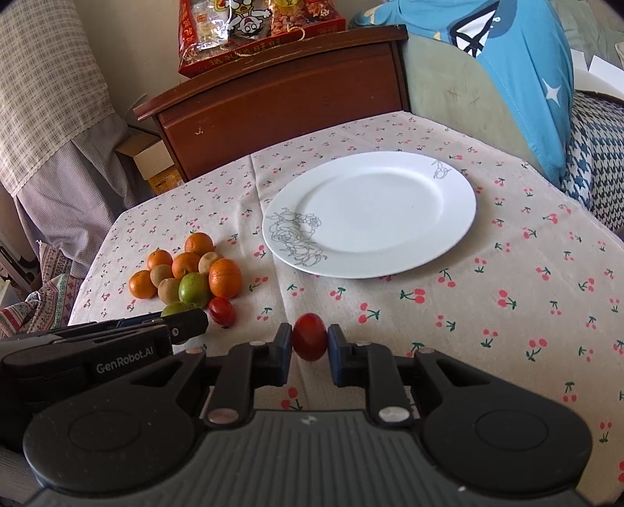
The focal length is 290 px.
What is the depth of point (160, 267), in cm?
26.0
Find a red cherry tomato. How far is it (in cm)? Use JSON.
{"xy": [309, 341], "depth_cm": 13.3}
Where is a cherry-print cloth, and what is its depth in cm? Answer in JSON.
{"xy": [507, 332], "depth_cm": 14.5}
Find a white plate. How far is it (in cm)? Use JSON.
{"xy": [448, 222], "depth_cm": 21.6}
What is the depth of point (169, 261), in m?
0.284
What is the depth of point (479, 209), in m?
0.230
